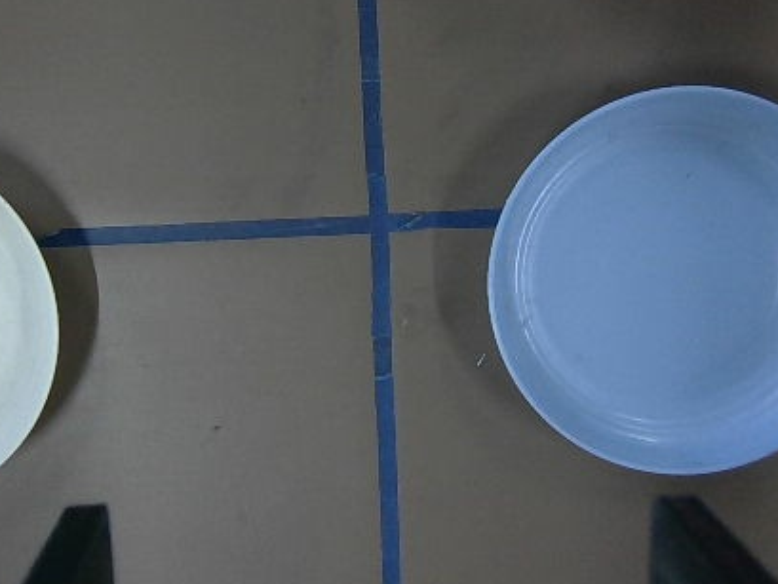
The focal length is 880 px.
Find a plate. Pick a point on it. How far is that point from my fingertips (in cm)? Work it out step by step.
Where the fingertips would meet: at (375, 520), depth: about 16.0 cm
Plate: at (689, 259), depth: about 47.2 cm
Ahead = object depth - fingertip depth = 47.2 - 16.0 = 31.2 cm
Right of the fingertips: about 19.0 cm
Down from the fingertips: about -2.7 cm
Total distance = sqrt(ahead^2 + right^2 + down^2) = sqrt(31.2^2 + 19.0^2 + (-2.7)^2) = 36.6 cm
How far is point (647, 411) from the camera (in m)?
0.48
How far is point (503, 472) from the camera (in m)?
0.49
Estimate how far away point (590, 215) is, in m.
0.47
